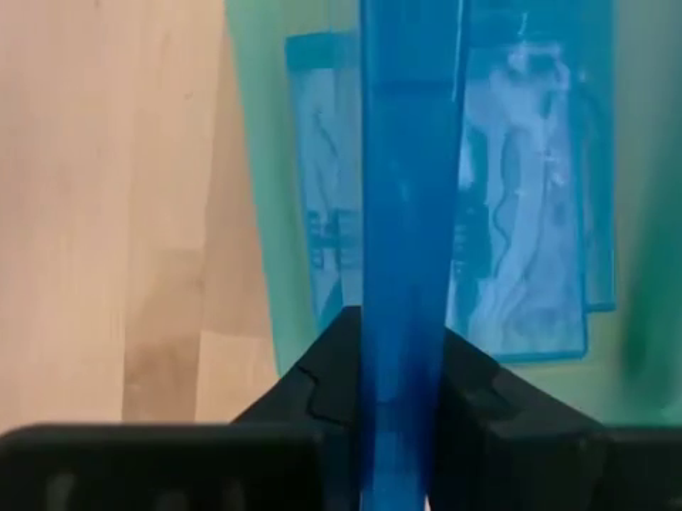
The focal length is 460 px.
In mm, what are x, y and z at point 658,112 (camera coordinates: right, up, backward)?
(150, 68, -217)

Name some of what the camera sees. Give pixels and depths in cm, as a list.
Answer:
- bright blue jewel case [408,213]: 6.2 cm

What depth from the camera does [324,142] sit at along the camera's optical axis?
0.734ft

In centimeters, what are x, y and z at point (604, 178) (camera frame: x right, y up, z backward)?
(12.4, 3.6, -21.7)

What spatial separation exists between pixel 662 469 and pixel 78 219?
30.0 cm

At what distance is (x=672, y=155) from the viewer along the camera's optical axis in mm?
217

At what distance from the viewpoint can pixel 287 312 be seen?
26.5 cm

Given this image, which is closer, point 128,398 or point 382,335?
point 382,335

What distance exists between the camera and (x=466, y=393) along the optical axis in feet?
0.21

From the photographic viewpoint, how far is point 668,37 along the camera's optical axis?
0.21m

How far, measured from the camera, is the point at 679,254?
8.61 inches

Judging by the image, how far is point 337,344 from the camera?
0.08 m

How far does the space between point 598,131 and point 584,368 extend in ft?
0.37

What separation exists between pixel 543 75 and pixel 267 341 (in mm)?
200

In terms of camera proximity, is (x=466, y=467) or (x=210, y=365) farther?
(x=210, y=365)

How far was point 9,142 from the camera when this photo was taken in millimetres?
265

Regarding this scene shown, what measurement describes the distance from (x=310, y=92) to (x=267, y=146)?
4.4cm

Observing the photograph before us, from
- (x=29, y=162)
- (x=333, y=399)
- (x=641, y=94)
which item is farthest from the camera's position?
(x=29, y=162)
